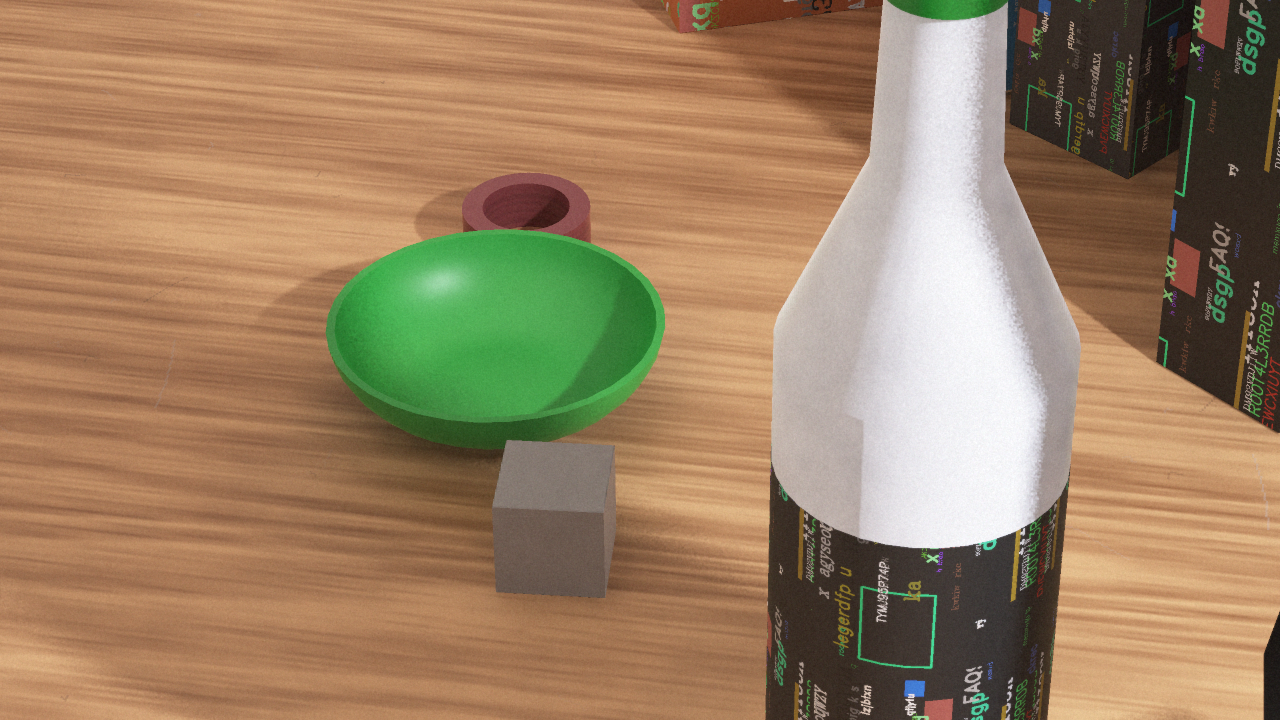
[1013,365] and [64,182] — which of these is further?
[64,182]

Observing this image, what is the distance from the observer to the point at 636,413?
1047mm

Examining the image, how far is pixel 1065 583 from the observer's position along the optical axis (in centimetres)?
97.1

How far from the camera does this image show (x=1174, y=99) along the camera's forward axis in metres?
1.166

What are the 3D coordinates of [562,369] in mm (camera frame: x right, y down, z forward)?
(-27, 3, 1062)

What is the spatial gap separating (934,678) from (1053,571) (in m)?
0.041

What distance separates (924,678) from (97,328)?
0.425 m

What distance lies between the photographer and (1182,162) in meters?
1.019

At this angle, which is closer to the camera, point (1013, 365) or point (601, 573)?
point (1013, 365)

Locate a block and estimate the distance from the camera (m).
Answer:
(554, 518), 0.950 m

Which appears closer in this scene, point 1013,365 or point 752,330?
point 1013,365

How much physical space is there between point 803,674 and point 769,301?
32.8 cm

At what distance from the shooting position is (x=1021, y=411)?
0.731 m

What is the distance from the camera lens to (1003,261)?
28.49 inches

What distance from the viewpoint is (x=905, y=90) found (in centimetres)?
70.3

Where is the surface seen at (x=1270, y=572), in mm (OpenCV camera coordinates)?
(201, 68, 975)

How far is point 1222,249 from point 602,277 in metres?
0.215

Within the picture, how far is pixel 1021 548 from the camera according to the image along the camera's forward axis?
0.758 m
